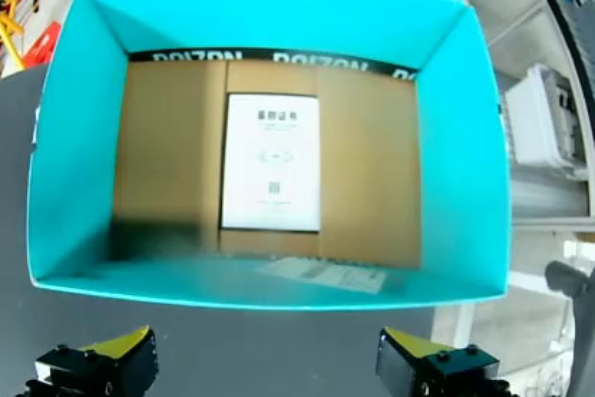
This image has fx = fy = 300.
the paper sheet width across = 4 inches
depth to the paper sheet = 14 inches
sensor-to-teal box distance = 9 inches
